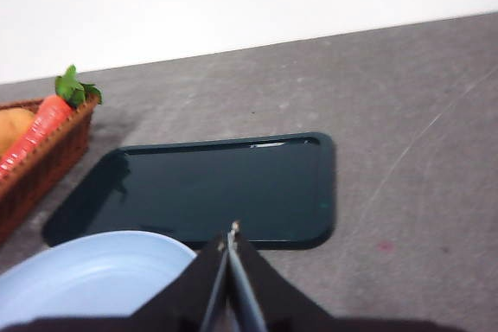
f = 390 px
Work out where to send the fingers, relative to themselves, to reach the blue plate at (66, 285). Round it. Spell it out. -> twelve centimetres to the left / twelve centimetres down / fourteen centimetres forward
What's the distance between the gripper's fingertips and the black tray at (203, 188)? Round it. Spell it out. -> twenty-five centimetres
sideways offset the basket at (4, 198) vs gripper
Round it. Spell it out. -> twenty centimetres to the left
